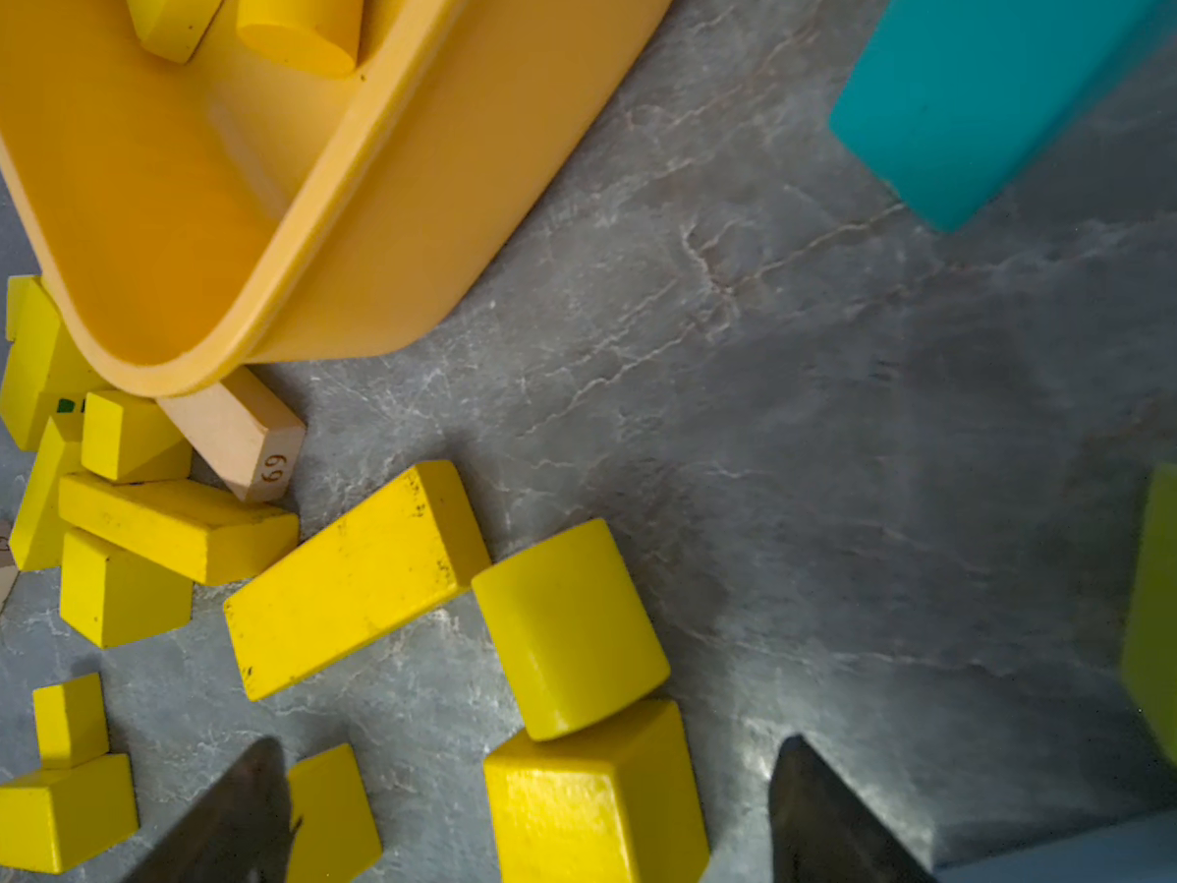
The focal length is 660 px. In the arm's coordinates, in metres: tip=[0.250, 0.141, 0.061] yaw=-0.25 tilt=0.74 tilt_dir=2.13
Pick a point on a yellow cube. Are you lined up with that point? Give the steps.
Yellow cube: at (579, 648)
Where the gripper would land if lowered straight down: (603, 717)
Offset right in the image ~ -0.006 m
Offset up in the image ~ 0.010 m
Image right, in the arm's axes = (cos(yaw), sin(yaw)) = (cos(-0.25), sin(-0.25)) = (0.969, -0.247)
Image up, in the arm's axes = (-sin(yaw), cos(yaw)) = (0.247, 0.969)
Move = offset right * image right + offset up * image up = -0.006 * (0.969, -0.247) + 0.010 * (0.247, 0.969) = (-0.003, 0.011) m
New position = tip + move = (0.250, 0.141) + (-0.003, 0.011) = (0.247, 0.152) m
Length of the move = sqrt((-0.003)**2 + 0.011**2) = 0.011 m
Lined up (within 0.02 m)? 0.011 < 0.02, so yes
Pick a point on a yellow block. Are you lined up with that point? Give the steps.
Yellow block: at (598, 828)
Where the gripper would land if lowered straight down: (603, 717)
Offset right in the image ~ 0.000 m
Offset up in the image ~ -0.016 m
Image right, in the arm's axes = (cos(yaw), sin(yaw)) = (cos(-0.25), sin(-0.25)) = (0.969, -0.247)
Image up, in the arm's axes = (-sin(yaw), cos(yaw)) = (0.247, 0.969)
Move = offset right * image right + offset up * image up = 0.000 * (0.969, -0.247) + (-0.016) * (0.247, 0.969) = (-0.004, -0.016) m
New position = tip + move = (0.250, 0.141) + (-0.004, -0.016) = (0.246, 0.125) m
Length of the move = sqrt((-0.004)**2 + (-0.016)**2) = 0.016 m
Lined up (within 0.02 m)? 0.016 < 0.02, so yes
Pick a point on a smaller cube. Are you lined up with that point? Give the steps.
Smaller cube: at (61, 811)
Where the gripper would land if lowered straight down: (603, 717)
Offset right in the image ~ -0.221 m
Offset up in the image ~ -0.086 m
Image right, in the arm's axes = (cos(yaw), sin(yaw)) = (cos(-0.25), sin(-0.25)) = (0.969, -0.247)
Image up, in the arm's axes = (-sin(yaw), cos(yaw)) = (0.247, 0.969)
Move = offset right * image right + offset up * image up = -0.221 * (0.969, -0.247) + (-0.086) * (0.247, 0.969) = (-0.235, -0.029) m
New position = tip + move = (0.250, 0.141) + (-0.235, -0.029) = (0.015, 0.112) m
Length of the move = sqrt((-0.235)**2 + (-0.029)**2) = 0.237 m
Lined up (within 0.02 m)? 0.237 >= 0.02, so no
